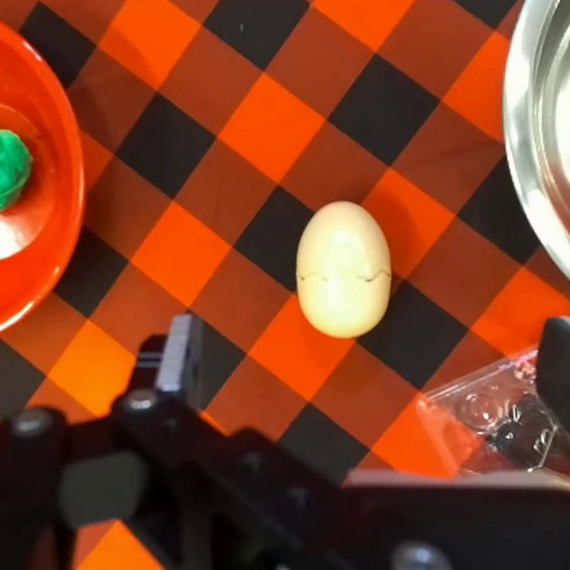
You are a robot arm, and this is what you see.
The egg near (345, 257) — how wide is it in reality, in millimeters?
~44 mm.
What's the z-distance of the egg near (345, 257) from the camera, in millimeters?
~283 mm.
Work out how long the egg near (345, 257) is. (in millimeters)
~64 mm.
